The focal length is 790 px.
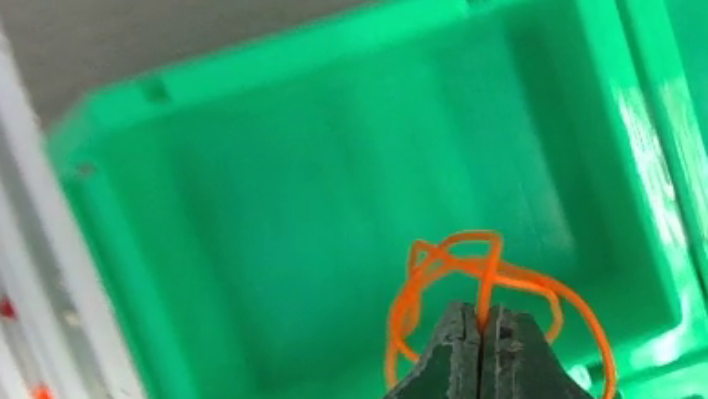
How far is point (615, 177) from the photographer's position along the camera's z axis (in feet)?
0.753

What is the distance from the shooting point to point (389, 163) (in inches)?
11.56

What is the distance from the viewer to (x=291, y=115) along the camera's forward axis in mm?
296

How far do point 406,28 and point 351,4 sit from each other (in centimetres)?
8.5

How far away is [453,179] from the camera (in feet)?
0.954

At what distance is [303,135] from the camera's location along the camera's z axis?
29.7cm

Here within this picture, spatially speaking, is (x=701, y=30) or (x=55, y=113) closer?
(x=701, y=30)

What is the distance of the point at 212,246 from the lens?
0.994ft

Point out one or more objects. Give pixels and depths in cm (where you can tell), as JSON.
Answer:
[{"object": "green bin", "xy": [338, 59], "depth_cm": 21.6}, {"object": "curly orange cable", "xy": [486, 283]}]

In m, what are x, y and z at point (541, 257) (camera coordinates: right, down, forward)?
(0.070, 0.022, 0.289)

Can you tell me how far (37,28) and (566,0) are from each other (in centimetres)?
19.4

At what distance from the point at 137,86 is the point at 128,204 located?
5.4 cm

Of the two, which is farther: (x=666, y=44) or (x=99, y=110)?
(x=99, y=110)

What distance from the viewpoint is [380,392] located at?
26.0cm

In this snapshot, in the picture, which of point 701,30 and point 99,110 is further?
point 701,30

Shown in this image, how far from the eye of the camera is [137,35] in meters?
0.303

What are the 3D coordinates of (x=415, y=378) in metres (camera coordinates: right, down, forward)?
(0.008, 0.023, 0.103)

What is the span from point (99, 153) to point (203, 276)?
0.062 metres
